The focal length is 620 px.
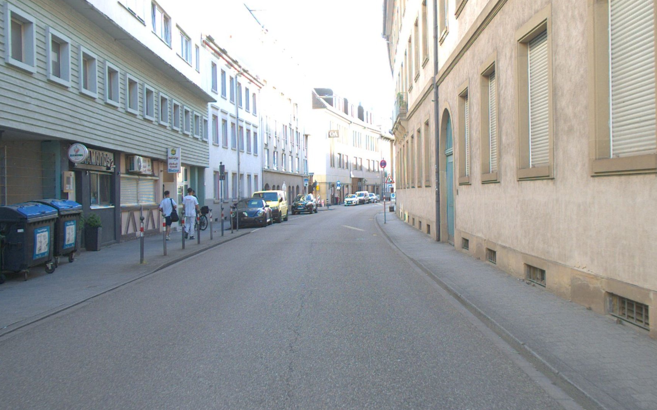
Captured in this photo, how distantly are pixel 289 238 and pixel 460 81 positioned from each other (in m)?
9.04

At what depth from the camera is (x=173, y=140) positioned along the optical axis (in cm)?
2629

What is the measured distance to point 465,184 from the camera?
610 inches

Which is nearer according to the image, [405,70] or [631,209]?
[631,209]

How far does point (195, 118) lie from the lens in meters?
30.7

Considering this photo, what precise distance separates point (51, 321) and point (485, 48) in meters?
9.57

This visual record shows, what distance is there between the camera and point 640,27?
22.2ft

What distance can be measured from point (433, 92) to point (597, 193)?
43.7 ft

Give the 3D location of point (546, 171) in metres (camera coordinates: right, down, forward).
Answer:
(3.25, -0.48, 9.11)

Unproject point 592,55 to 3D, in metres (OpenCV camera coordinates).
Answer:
(3.26, -1.76, 7.51)

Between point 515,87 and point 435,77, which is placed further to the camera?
point 435,77

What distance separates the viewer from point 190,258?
15977 mm

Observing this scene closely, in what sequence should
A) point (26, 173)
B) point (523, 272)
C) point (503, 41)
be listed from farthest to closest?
point (26, 173) → point (503, 41) → point (523, 272)

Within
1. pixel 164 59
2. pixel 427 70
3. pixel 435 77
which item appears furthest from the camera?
pixel 164 59

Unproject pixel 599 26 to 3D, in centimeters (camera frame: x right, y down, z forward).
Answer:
(328, -207, 736)

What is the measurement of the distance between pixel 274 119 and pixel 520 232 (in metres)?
44.7

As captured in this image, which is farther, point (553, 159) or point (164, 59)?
point (164, 59)

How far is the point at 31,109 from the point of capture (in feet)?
45.6

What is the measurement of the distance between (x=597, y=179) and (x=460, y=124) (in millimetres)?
8668

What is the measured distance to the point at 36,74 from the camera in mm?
14173

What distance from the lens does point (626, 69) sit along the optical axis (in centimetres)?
705

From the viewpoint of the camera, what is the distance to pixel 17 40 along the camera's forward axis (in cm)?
1366

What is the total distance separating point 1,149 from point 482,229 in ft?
40.9
